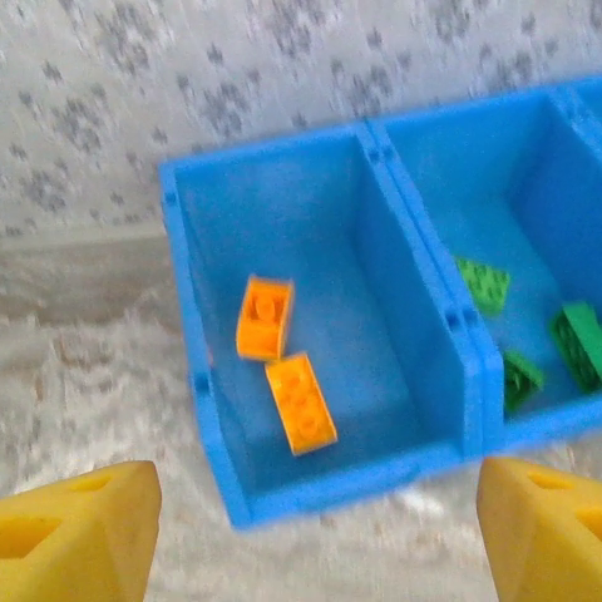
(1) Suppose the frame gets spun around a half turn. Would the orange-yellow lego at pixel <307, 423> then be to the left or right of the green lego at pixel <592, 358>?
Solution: right
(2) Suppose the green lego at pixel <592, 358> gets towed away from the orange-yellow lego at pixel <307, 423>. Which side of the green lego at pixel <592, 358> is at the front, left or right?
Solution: right
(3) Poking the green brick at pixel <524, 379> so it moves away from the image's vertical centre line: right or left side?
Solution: left
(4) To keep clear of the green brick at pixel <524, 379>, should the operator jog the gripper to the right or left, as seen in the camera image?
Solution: left
